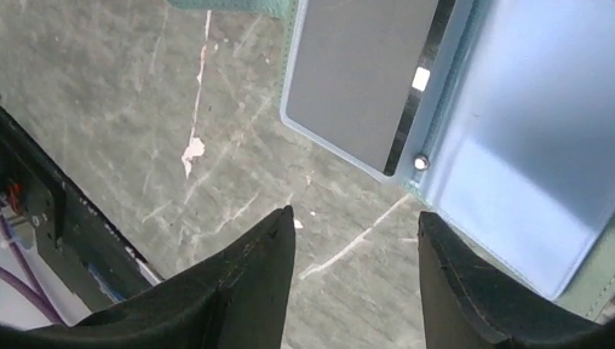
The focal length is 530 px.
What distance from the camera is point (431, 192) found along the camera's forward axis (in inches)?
7.55

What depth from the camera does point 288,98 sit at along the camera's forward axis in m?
0.218

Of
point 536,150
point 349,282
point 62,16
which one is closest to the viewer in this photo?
point 536,150

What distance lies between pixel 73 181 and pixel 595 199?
40.8 centimetres

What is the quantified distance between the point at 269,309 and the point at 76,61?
0.318 meters

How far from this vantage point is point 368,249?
0.792ft

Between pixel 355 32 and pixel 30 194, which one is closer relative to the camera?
pixel 355 32

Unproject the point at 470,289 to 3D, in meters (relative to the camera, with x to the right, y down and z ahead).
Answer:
(0.027, 0.019, 0.086)

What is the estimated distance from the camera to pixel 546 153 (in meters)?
0.147

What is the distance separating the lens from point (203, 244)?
34.1 centimetres

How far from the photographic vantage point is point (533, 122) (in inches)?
5.85

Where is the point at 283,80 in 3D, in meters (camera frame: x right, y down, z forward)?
(-0.009, -0.039, 0.218)

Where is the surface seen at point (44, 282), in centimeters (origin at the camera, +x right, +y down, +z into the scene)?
(-26.5, 11.0, 57.5)

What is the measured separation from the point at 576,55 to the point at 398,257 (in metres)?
0.124

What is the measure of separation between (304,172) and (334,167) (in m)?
0.021

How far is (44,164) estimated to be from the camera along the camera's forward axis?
1.556 feet

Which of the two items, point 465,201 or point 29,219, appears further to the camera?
point 29,219

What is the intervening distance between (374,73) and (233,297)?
0.119m

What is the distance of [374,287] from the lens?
24.7cm

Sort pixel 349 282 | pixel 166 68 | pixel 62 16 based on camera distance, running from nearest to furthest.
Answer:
pixel 349 282 → pixel 166 68 → pixel 62 16

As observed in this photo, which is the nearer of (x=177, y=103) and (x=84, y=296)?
(x=177, y=103)

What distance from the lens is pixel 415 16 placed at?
16.9 centimetres

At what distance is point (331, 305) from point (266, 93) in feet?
0.368
